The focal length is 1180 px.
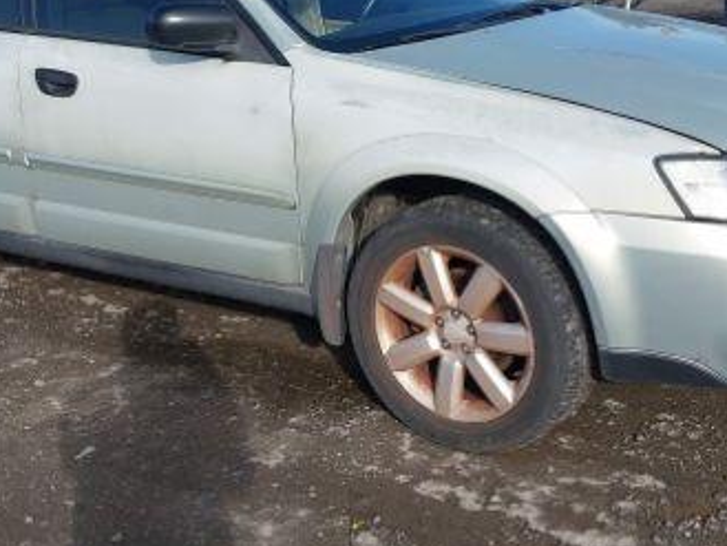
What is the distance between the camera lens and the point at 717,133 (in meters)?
3.15

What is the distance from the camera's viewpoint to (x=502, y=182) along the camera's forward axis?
3.23 meters

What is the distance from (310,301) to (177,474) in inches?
27.5

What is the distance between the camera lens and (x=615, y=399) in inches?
152

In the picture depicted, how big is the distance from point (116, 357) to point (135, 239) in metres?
0.51

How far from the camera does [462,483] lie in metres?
3.40

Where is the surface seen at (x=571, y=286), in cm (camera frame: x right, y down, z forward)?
(58, 4, 330)

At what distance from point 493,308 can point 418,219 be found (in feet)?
1.11

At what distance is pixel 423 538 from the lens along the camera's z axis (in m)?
3.13

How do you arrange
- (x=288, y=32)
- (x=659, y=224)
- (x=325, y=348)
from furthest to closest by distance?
(x=325, y=348), (x=288, y=32), (x=659, y=224)

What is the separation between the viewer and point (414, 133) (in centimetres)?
338

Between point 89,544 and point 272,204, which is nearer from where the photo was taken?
point 89,544

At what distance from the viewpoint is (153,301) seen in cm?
487

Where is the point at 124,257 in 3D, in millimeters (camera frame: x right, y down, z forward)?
(-854, -56, 4194)

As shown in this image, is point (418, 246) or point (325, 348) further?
point (325, 348)

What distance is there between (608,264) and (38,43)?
222cm

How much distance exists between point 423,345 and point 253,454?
0.62 m

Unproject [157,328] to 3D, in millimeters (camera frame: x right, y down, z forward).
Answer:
(-806, 216, 4609)

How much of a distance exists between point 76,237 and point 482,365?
1.67 m

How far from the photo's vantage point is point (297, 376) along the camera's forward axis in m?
4.13

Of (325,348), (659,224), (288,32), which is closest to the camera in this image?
(659,224)

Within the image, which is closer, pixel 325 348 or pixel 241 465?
pixel 241 465

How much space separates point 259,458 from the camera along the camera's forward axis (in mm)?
3575
